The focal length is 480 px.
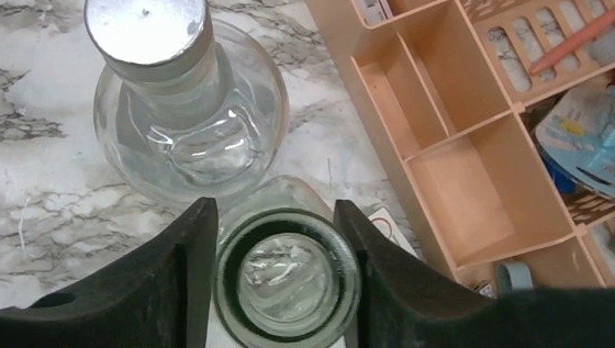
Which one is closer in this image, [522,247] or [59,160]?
[522,247]

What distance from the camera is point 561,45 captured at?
1.259 feet

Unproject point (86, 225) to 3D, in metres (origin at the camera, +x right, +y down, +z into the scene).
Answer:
(-0.158, 0.037, 0.337)

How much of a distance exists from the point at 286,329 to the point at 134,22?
86mm

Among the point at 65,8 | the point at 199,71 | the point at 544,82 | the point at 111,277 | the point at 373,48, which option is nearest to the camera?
the point at 111,277

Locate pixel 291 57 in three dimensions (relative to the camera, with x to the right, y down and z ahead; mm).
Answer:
(-13, -91, 370)

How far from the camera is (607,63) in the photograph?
38.3cm

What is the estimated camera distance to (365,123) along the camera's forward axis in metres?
0.36

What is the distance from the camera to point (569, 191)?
32.6cm

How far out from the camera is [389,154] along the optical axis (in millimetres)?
339

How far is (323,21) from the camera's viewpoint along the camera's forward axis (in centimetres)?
35.3

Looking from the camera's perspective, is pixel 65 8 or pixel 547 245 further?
pixel 65 8

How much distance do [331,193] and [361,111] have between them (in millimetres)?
66

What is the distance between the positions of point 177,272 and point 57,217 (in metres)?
0.28

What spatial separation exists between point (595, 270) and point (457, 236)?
8.7 cm

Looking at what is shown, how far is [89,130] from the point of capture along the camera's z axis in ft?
1.14

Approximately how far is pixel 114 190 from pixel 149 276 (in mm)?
280

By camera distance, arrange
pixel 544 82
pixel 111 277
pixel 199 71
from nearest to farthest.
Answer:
pixel 111 277
pixel 199 71
pixel 544 82

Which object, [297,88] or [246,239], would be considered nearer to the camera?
[246,239]

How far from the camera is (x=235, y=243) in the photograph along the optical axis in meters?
0.10

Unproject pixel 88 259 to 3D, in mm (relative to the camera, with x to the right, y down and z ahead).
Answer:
(-155, 60, 335)

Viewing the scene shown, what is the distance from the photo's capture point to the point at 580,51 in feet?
1.29

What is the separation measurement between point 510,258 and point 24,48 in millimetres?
393
